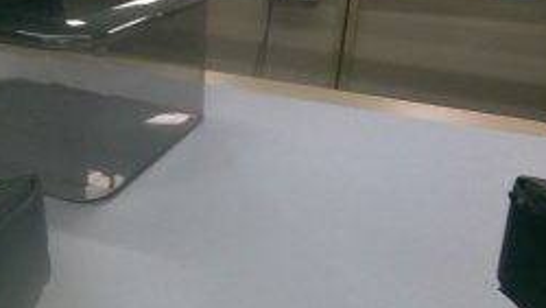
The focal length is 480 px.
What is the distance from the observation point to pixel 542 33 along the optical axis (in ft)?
4.577

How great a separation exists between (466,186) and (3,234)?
305mm

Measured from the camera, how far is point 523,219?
0.088m

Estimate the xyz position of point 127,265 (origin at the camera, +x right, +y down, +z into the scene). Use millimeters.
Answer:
(-73, 56, 230)

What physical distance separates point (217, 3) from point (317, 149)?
1317 mm

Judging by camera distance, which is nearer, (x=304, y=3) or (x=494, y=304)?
(x=494, y=304)

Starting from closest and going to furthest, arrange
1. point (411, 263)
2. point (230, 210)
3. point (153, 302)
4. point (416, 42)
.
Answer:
point (153, 302)
point (411, 263)
point (230, 210)
point (416, 42)

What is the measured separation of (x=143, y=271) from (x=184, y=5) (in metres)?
0.181

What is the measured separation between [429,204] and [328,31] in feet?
4.256

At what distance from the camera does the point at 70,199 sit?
272mm

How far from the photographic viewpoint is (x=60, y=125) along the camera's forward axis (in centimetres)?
24.9

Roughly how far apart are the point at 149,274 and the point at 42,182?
0.100 metres

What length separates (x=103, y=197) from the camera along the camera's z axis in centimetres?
27.7

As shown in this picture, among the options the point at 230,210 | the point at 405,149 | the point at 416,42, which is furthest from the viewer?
the point at 416,42

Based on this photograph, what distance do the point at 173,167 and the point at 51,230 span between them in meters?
0.095

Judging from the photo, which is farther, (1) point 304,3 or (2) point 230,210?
(1) point 304,3

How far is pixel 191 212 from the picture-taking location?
0.901 feet

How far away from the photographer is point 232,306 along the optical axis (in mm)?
213

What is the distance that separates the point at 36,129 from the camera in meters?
0.255

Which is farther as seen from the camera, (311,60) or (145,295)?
(311,60)

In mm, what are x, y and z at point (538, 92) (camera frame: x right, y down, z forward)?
(775, -179, 1470)

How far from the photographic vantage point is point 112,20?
25.4cm

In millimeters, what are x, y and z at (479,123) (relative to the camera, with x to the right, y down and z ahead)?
(207, -31, 501)
